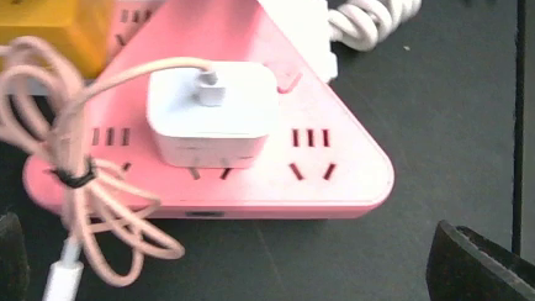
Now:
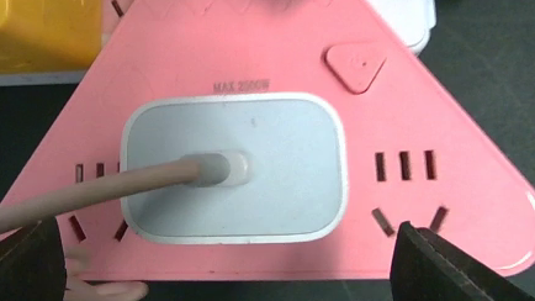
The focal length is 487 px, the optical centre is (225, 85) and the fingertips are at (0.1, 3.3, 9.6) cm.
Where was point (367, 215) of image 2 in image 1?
[287, 166]
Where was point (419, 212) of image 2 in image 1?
[318, 166]
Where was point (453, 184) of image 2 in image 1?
[339, 150]
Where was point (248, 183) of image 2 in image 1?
[222, 106]
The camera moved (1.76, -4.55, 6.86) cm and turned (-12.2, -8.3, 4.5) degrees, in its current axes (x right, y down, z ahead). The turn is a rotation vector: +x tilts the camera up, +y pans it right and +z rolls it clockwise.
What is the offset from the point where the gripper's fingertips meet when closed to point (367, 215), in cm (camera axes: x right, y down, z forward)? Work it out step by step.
Same point in image 1: (287, 166)
Lens distortion: small
With the camera's turn undone = (287, 166) rotated by (12.2, 8.3, -4.5) degrees = (362, 54)
Disparity in y = 54 - 215 = -161 px
Pixels from centre = 54 - 85 = -31 px
Depth = (focal length · move down - pixels from centre · move ahead) / disparity = (487 · (-4.55) - (-31) · 6.86) / (-161) = (-2215.85 - (-212.66)) / (-161) = -2003.19 / (-161) = 12.4 cm
Right of the camera = (x - centre x) · depth / focal length = (367 - 225) · 12.4 / 487 = 3.6 cm
Down from the camera = (y - centre y) · depth / focal length = (215 - 85) · 12.4 / 487 = 3.3 cm
From the fingertips = (right, down, depth) - fingertips = (3.6, 3.3, 12.4) - (0.1, 3.3, 9.6) = (3.5, 0.0, 2.8) cm
Would the fingertips close on that exact spot? no
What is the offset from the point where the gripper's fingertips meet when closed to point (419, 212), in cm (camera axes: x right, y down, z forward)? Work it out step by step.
Same point in image 1: (318, 166)
Lens distortion: small
With the camera's turn undone = (318, 166) rotated by (12.2, 8.3, -4.5) degrees = (395, 52)
Disparity in y = 52 - 212 = -160 px
Pixels from centre = 52 - 85 = -33 px
Depth = (focal length · move down - pixels from centre · move ahead) / disparity = (487 · (-4.55) - (-33) · 6.86) / (-160) = (-2215.85 - (-226.38)) / (-160) = -1989.47 / (-160) = 12.4 cm
Right of the camera = (x - centre x) · depth / focal length = (419 - 225) · 12.4 / 487 = 4.9 cm
Down from the camera = (y - centre y) · depth / focal length = (212 - 85) · 12.4 / 487 = 3.2 cm
From the fingertips = (right, down, depth) - fingertips = (4.9, 3.2, 12.4) - (0.1, 3.3, 9.6) = (4.8, -0.1, 2.8) cm
Would the fingertips close on that exact spot? no
